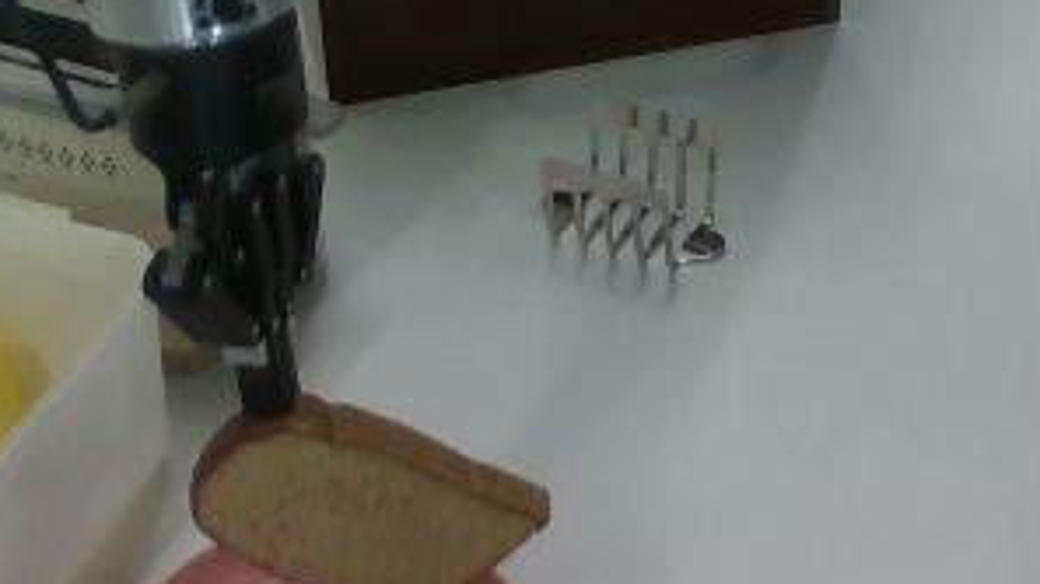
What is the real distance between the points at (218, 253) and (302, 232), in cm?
6.8
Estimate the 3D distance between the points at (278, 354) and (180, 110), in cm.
13.0
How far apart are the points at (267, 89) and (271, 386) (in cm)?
14.3
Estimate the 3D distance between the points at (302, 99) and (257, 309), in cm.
9.2
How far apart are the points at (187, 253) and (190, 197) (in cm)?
2.2
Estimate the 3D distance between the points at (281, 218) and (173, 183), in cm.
6.1
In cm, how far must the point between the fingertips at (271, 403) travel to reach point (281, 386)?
1.8
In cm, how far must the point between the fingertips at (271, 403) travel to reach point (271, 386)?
1.9
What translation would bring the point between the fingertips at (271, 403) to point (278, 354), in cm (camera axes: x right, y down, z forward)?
0.4, -2.4, -1.9
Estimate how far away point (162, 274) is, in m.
0.842
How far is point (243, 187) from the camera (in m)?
0.871
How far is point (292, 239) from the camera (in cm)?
89.9
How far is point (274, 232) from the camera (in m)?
0.892
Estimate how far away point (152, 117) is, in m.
0.841
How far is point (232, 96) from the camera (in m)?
0.833
